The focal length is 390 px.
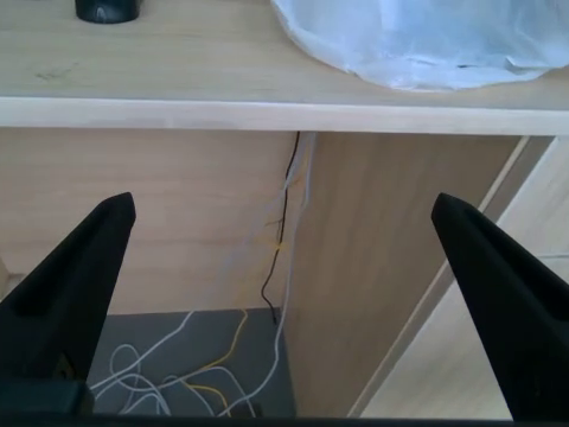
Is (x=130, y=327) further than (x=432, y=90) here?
Yes

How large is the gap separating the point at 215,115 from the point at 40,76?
109mm

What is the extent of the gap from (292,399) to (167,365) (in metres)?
0.349

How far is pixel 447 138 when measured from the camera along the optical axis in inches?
15.10

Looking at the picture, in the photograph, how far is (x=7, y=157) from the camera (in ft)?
2.463

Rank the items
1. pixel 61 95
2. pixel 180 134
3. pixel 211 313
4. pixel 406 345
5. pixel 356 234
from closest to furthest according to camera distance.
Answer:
pixel 61 95, pixel 406 345, pixel 356 234, pixel 180 134, pixel 211 313

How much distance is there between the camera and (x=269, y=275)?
110.3cm

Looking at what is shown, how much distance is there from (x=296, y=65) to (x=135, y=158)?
2.015 ft

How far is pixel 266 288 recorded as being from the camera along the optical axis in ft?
3.701

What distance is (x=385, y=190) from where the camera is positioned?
509 millimetres

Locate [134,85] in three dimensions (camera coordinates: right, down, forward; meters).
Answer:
(-0.088, -0.075, 0.226)

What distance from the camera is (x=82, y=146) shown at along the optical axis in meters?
0.762

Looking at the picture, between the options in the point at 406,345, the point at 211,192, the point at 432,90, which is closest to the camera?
the point at 432,90

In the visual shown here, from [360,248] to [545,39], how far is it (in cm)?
36.7

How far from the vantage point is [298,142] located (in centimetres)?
81.7

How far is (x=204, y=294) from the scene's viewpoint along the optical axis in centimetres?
114.2

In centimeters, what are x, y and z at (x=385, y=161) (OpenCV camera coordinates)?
(12.8, -6.6, 50.8)

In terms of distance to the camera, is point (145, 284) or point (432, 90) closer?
point (432, 90)

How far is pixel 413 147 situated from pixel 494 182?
0.132 meters

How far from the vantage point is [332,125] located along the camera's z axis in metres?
0.235

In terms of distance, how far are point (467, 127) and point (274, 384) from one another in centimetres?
96.9

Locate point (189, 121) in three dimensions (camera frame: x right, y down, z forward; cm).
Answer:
(-5.5, -5.3, 22.2)

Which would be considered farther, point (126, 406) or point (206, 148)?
point (126, 406)
